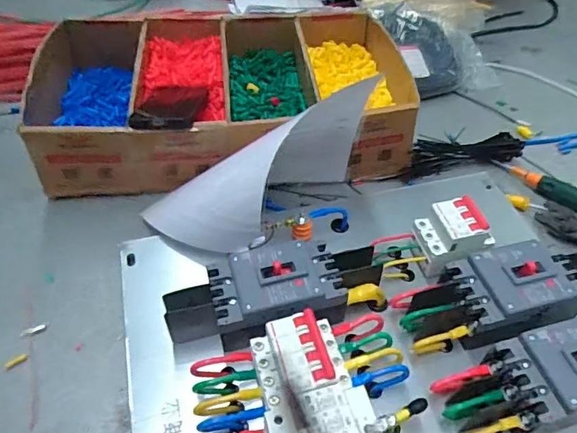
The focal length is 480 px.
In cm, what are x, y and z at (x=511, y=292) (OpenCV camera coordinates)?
(21.8, 7.4, 47.4)

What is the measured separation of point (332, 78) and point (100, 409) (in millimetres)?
595

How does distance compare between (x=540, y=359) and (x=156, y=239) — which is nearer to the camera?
(x=540, y=359)

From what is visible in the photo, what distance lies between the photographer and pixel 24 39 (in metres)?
0.964

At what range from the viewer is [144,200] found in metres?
0.663

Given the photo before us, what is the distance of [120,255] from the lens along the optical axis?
1.908 feet

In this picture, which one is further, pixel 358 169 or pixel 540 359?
pixel 358 169

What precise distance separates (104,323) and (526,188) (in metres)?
0.586

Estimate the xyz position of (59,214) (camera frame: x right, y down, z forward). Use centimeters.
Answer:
(-30.6, -0.3, 64.7)

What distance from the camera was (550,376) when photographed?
0.418 m

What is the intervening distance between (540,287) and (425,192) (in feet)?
0.779

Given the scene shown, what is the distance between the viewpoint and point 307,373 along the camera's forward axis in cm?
40.8

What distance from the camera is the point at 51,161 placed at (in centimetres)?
62.6

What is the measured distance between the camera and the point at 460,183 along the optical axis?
696mm

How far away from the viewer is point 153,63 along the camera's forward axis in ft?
2.562

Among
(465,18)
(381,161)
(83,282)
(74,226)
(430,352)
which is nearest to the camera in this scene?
(430,352)

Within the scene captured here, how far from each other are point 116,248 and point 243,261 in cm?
19.4

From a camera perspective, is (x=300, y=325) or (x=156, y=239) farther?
(x=156, y=239)

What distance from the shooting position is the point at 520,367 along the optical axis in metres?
0.435

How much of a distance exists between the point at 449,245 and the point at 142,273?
13.73 inches

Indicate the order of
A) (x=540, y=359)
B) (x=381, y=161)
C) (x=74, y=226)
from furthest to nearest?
(x=381, y=161)
(x=74, y=226)
(x=540, y=359)

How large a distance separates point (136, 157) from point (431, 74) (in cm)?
56.7

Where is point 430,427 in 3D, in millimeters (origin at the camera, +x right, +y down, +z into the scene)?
(132, 196, 449)
